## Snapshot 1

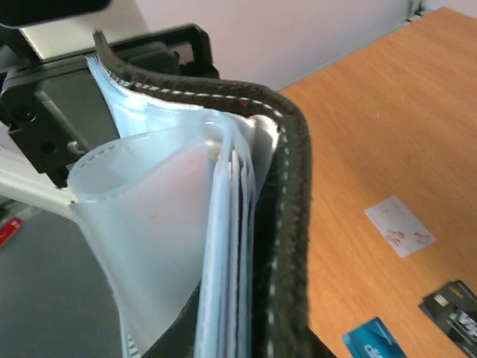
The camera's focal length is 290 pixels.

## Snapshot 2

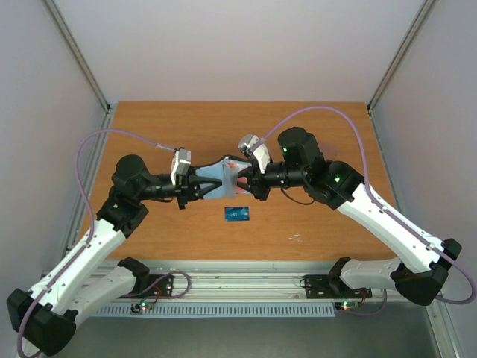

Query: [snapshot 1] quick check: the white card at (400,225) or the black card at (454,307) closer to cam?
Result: black card
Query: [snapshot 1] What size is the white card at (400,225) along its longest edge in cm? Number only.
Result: 8.5
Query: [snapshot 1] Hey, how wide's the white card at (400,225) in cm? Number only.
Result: 5.6
